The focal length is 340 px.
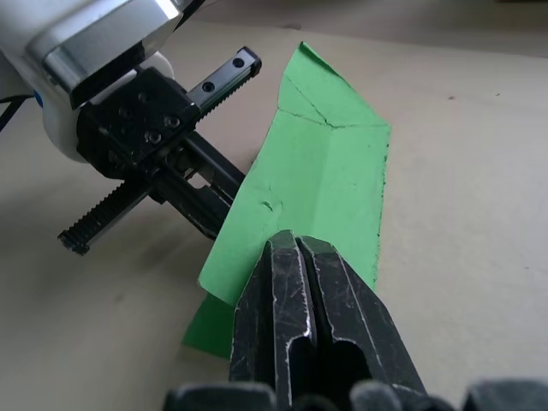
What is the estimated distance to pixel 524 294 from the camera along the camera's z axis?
0.408 feet

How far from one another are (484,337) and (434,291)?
0.023 metres

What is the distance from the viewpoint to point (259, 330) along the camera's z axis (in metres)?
0.060

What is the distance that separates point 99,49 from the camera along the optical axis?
0.106 m

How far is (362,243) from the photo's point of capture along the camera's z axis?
13.6 centimetres

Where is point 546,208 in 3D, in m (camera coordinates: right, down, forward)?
(0.121, 0.002, 0.146)

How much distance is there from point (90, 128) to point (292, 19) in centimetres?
35.5

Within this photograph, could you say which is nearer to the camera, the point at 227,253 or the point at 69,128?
the point at 227,253

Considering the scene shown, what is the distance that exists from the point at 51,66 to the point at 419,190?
16.2 centimetres

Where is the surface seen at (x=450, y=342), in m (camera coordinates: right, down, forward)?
(0.065, 0.051, 0.121)

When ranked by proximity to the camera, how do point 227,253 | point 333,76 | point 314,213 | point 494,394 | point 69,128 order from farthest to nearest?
point 333,76
point 69,128
point 314,213
point 227,253
point 494,394

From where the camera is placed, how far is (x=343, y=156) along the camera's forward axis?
143 mm

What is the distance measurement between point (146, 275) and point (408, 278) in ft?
0.444

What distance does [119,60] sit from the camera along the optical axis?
0.116m

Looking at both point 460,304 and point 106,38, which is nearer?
point 106,38

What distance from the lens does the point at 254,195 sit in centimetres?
11.3

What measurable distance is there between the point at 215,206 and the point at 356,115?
80mm

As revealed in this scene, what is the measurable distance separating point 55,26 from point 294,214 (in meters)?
0.094

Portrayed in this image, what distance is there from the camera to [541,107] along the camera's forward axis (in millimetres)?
193

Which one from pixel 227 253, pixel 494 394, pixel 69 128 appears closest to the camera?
pixel 494 394

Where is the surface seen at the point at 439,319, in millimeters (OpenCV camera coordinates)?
(63, 44, 126)

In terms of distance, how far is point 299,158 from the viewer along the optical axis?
0.129 metres

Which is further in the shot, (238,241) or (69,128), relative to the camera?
(69,128)
